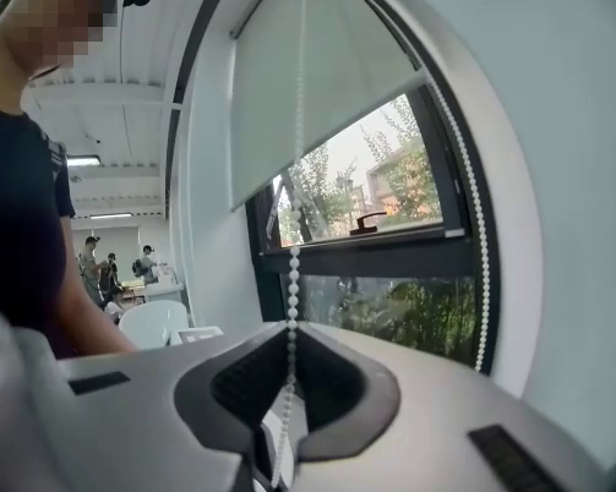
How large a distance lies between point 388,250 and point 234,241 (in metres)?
0.596

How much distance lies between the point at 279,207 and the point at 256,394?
2.713 ft

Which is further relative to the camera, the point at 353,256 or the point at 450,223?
the point at 353,256

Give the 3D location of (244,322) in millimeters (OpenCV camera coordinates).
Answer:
(-269, 332, 739)

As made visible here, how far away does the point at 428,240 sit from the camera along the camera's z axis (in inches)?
12.31

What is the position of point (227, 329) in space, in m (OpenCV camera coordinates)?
(-0.331, 0.355, 0.697)

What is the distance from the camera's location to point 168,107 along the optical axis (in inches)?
49.55

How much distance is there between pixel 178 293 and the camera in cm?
199.9

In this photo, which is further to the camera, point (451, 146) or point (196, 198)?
point (196, 198)

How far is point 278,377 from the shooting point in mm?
95

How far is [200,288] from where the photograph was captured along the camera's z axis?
64.8 cm

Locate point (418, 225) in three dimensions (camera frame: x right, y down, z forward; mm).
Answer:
(219, -37, 337)

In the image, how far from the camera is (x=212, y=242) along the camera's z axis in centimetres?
68.1

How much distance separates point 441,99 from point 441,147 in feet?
0.264

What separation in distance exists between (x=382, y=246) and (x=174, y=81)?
6.648ft

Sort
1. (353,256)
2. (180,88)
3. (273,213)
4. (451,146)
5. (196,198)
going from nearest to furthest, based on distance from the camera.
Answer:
(451,146) < (353,256) < (196,198) < (273,213) < (180,88)

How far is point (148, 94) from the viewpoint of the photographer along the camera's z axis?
1.065 metres

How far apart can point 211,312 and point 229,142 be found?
737 mm

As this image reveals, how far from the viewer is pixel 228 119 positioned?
712 mm

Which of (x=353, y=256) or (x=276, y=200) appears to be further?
(x=276, y=200)

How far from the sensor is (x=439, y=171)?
0.270 meters

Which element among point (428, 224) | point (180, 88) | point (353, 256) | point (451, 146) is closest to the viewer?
point (451, 146)

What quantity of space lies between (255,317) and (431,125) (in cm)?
86.3
